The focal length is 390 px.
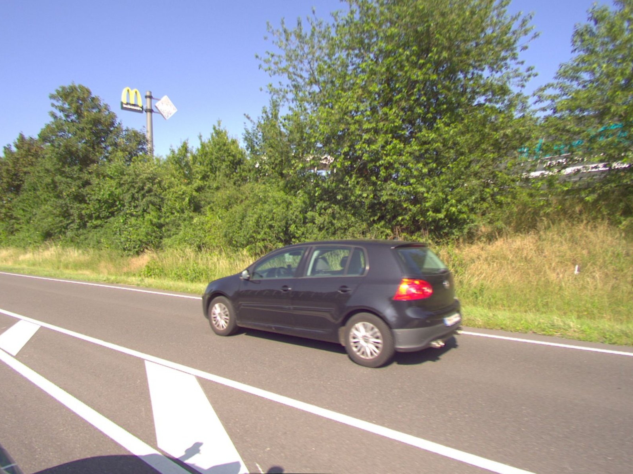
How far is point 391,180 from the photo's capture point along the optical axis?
1213cm

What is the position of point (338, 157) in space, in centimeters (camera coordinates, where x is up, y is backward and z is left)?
(284, -1456, -80)

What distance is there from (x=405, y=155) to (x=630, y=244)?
19.3 ft

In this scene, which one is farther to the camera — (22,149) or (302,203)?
(22,149)

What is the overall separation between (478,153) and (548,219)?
2752mm

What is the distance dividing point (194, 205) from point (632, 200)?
53.7 ft

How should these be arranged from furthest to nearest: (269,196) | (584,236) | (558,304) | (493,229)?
1. (269,196)
2. (493,229)
3. (584,236)
4. (558,304)

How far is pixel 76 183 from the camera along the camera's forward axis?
2321 cm

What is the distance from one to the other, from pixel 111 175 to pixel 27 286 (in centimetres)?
839

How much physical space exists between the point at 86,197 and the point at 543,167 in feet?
77.4

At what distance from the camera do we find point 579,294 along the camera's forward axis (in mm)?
3632

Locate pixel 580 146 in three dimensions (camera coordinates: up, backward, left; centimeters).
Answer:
(241, -1132, -719)

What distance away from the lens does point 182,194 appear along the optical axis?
1901 cm

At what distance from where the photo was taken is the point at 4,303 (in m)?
9.46

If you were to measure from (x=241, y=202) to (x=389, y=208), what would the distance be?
7678 millimetres

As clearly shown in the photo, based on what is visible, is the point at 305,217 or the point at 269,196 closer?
the point at 305,217

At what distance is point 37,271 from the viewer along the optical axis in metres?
21.6

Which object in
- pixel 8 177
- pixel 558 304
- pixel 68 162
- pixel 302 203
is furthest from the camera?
pixel 8 177

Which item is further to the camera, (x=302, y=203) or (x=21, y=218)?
(x=21, y=218)

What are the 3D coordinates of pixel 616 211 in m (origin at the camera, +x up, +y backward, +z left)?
(0.62, -10.62, -7.61)

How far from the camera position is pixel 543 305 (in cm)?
371

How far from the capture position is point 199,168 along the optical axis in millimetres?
19270

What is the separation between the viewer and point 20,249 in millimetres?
32177
